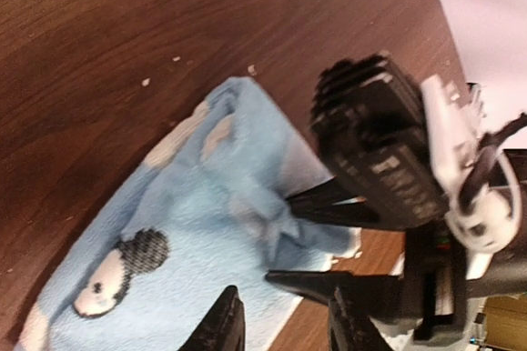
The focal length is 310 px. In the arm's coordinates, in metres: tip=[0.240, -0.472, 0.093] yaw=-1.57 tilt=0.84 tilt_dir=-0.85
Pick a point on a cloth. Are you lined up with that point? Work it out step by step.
Cloth: pixel (197, 223)
Where the gripper would land if lowered vertically: (203, 255)
Error right in the picture ~ -0.002 m
Error up in the picture ~ 0.017 m
Picture right, in the arm's axes = (cos(yaw), sin(yaw)) = (cos(-1.57), sin(-1.57)) = (0.001, -1.000)
Picture up, in the arm's axes = (-sin(yaw), cos(yaw)) = (1.000, 0.001)
Move = error right * picture right + error up * picture up = -0.002 * (0.001, -1.000) + 0.017 * (1.000, 0.001) = (0.017, 0.002) m
New position = tip + move = (0.240, -0.472) + (0.017, 0.002) = (0.257, -0.470) m
Distance to move = sqrt(0.017**2 + 0.002**2) = 0.017 m
Lined up (within 0.02 m)? 0.017 < 0.02, so yes
